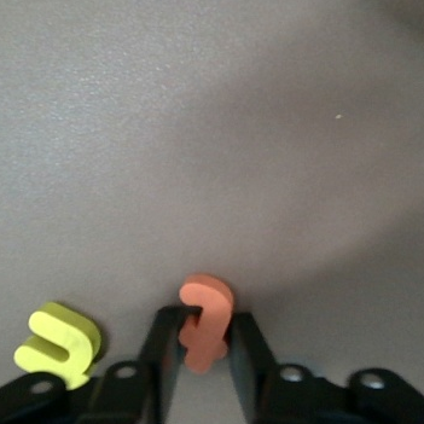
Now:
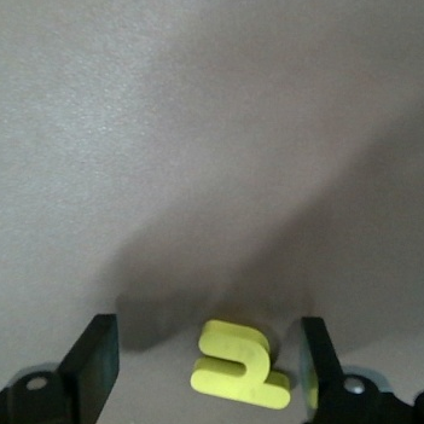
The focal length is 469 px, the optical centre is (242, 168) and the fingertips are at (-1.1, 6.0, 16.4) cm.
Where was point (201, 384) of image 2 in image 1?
[25, 361]
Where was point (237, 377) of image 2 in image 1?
[61, 361]
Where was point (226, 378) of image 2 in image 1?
[50, 360]
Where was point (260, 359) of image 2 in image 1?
[83, 348]
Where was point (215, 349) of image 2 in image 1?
[44, 330]
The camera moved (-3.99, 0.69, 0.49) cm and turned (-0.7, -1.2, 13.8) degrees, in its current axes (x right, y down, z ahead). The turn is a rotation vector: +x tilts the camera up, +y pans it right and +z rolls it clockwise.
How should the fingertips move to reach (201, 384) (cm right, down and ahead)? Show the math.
In image 1: (25, 361)
Lens distortion: small
With the camera's turn undone = (25, 361) rotated by (0.7, 1.2, -13.8) degrees = (89, 397)
Shift in x = 89 − 201 = -112 px
Pixels from centre = 89 − 242 = -153 px
Depth = (focal length × move right − pixels from centre × move ahead) / shift = (469 × (-3.99) − (-153) × 0.49) / (-112) = (-1871.31 − (-74.97)) / (-112) = -1796.34 / (-112) = 16.0 cm
Right of the camera = (x − centre x) × depth / focal length = (201 − 242) × 16.0 / 469 = -1.4 cm
Down from the camera = (y − centre y) × depth / focal length = (384 − 168) × 16.0 / 469 = 7.4 cm
From the fingertips = (right, down, depth) − fingertips = (-1.4, 7.4, 16.0) − (-1.1, 6.0, 16.4) = (-0.3, 1.4, -0.4) cm
Between the fingers? maybe
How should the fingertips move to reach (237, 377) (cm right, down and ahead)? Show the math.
In image 1: (61, 361)
Lens distortion: small
With the camera's turn undone = (61, 361) rotated by (0.7, 1.2, -13.8) degrees = (123, 389)
Shift in x = 123 − 237 = -114 px
Pixels from centre = 123 − 242 = -119 px
Depth = (focal length × move right − pixels from centre × move ahead) / shift = (469 × (-3.99) − (-119) × 0.49) / (-114) = (-1871.31 − (-58.31)) / (-114) = -1813 / (-114) = 15.9 cm
Right of the camera = (x − centre x) × depth / focal length = (237 − 242) × 15.9 / 469 = -0.2 cm
Down from the camera = (y − centre y) × depth / focal length = (377 − 168) × 15.9 / 469 = 7.1 cm
From the fingertips = (right, down, depth) − fingertips = (-0.2, 7.1, 15.9) − (-1.1, 6.0, 16.4) = (0.9, 1.1, -0.5) cm
Between the fingers? maybe
